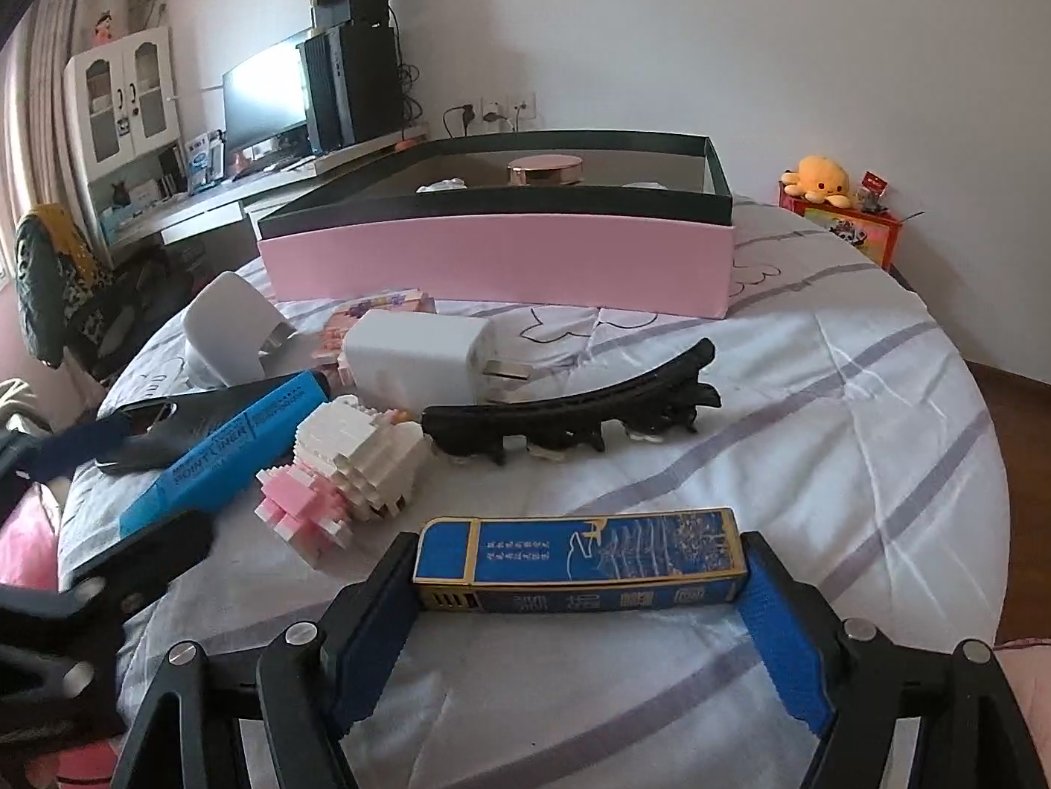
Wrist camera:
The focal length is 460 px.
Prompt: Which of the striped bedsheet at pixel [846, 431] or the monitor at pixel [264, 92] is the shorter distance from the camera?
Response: striped bedsheet

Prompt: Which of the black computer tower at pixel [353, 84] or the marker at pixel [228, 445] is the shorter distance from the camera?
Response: marker

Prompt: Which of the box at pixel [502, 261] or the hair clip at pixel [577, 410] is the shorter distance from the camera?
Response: hair clip

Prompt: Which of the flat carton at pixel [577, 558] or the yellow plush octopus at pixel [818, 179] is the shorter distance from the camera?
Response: flat carton

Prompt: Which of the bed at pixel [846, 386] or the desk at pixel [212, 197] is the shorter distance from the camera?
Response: bed

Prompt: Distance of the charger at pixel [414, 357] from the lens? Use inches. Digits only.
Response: 5

